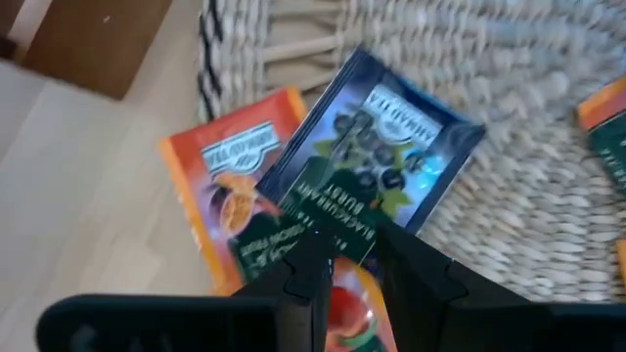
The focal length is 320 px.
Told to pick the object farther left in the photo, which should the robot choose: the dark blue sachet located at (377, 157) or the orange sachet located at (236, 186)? The orange sachet
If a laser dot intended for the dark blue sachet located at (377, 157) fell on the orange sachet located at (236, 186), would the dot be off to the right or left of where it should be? Left
